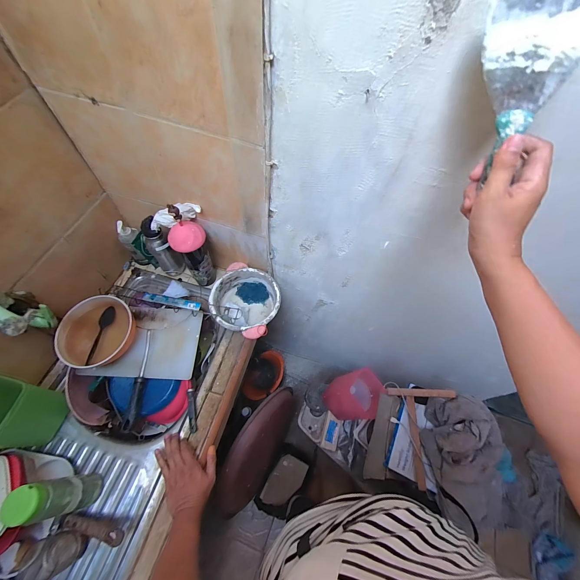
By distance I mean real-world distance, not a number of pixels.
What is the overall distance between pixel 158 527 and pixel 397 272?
831mm

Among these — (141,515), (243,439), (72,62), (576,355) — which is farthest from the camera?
(243,439)

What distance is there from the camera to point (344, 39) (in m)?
0.335

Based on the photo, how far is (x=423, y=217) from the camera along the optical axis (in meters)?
0.511

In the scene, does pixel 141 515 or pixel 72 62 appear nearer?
pixel 72 62

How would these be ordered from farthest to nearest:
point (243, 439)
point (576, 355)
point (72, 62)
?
point (243, 439), point (72, 62), point (576, 355)

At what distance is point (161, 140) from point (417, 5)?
478 millimetres

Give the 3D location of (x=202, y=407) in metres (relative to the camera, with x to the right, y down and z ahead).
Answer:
(-0.239, 0.321, 0.733)

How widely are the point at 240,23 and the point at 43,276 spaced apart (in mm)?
721

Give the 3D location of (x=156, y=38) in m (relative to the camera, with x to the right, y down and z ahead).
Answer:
(-0.197, -0.372, 0.399)

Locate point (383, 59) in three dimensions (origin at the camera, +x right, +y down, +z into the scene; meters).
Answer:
(0.118, -0.289, 0.339)

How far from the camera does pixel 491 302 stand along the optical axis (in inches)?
13.26

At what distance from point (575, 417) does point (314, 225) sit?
0.508 metres

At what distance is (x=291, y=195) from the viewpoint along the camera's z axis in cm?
56.5

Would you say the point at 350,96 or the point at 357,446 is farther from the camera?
the point at 357,446

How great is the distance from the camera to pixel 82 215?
2.493ft

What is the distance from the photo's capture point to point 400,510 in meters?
0.380

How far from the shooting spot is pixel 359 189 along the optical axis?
507mm

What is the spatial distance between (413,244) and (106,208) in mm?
850

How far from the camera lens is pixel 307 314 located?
1033 mm

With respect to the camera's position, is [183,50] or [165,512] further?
[165,512]

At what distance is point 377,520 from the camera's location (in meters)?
0.355

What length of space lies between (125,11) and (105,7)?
32mm
